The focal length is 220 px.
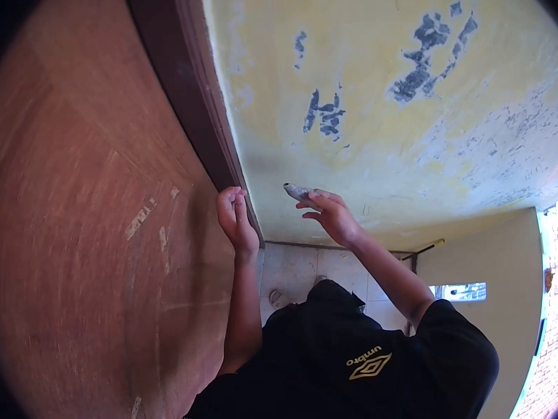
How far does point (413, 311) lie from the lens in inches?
13.47

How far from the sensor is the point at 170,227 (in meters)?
0.340

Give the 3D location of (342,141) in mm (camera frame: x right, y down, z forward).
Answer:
(130, -143, 419)

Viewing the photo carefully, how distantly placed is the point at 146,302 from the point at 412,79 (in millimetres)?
528

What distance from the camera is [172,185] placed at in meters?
0.333

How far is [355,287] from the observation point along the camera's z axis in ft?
4.569

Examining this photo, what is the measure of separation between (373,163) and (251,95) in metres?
0.322

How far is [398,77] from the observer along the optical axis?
24.1cm

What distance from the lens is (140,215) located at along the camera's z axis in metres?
0.251

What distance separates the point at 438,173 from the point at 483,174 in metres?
0.163

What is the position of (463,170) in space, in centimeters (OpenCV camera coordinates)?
(48.6, -11.1, 40.4)

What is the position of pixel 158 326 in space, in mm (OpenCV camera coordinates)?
(-211, 198, 288)

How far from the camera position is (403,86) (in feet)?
0.833

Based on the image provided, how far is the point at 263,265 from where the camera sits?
4.765ft

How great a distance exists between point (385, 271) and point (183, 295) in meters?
0.422

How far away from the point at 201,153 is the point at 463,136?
0.557 m

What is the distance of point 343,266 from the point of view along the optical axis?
1469 mm
